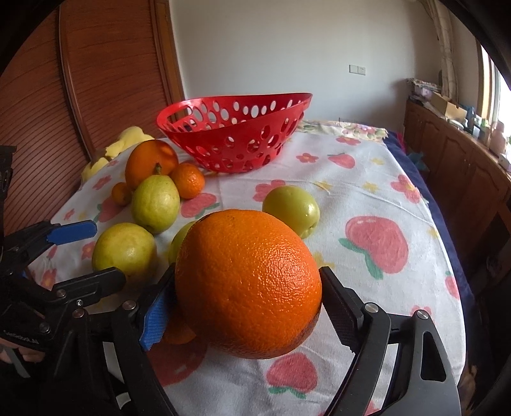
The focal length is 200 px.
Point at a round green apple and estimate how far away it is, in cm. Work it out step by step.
Pixel: (290, 204)
Opposite edges: (270, 191), (317, 223)
Size in the image = sqrt((317 - 270)^2 + (223 - 191)^2) = 57 px
True size ≈ 5.1 cm
Distance from the camera = focal length * true size / size in the image = 200 * 5.1 / 57 = 17.9 cm
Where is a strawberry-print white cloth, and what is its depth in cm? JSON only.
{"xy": [377, 236], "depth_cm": 17.5}
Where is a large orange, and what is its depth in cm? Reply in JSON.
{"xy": [249, 282], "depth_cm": 6.9}
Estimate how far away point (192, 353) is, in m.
0.114
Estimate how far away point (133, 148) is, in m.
0.479
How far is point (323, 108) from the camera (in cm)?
175.5
